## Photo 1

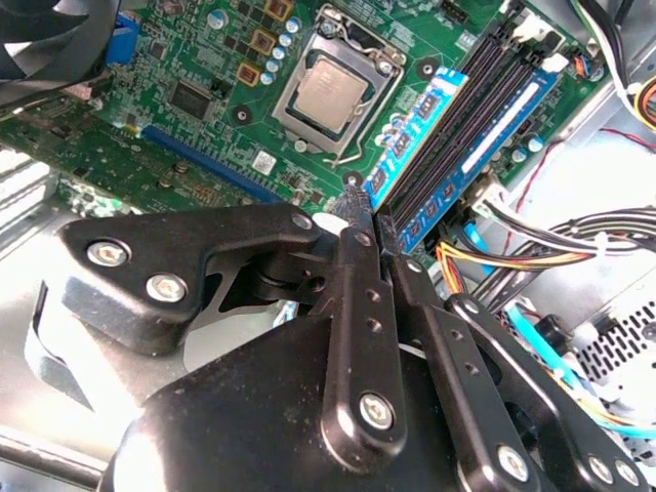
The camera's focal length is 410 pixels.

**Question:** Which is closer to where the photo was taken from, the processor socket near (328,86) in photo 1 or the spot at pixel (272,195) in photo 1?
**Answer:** processor socket near (328,86) in photo 1

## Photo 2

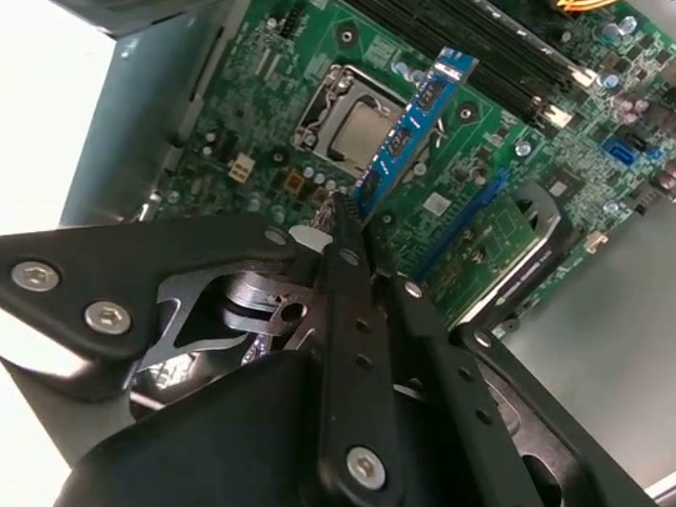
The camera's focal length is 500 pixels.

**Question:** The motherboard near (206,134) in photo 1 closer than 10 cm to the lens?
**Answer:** no

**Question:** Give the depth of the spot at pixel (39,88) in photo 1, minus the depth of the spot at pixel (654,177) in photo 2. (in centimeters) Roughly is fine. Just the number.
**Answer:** -13

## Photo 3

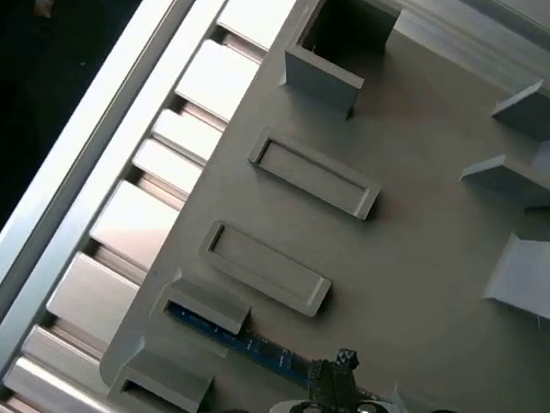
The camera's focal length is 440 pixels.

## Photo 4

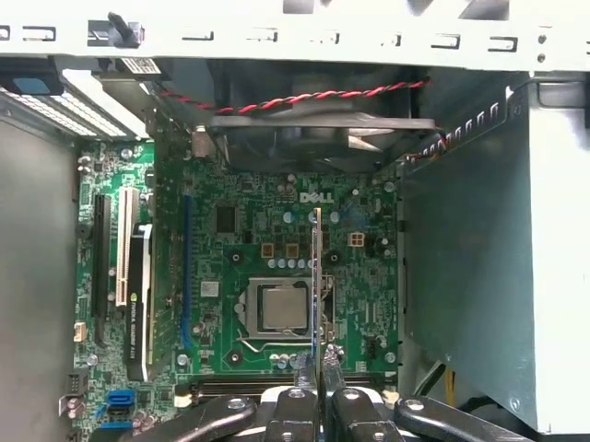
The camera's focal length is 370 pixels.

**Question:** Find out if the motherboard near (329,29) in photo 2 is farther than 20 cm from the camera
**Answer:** yes

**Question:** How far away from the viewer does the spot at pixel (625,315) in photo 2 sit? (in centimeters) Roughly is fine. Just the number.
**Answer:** 27

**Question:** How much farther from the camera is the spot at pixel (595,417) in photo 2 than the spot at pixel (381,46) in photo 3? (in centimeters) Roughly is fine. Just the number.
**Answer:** 6

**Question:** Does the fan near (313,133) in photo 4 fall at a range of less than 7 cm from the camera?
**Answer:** no

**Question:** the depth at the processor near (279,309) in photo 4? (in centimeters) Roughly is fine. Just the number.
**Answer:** 27

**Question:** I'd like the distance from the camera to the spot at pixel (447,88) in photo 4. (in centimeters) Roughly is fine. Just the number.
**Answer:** 18

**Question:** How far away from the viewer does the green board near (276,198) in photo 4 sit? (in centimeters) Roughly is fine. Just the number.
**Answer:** 28

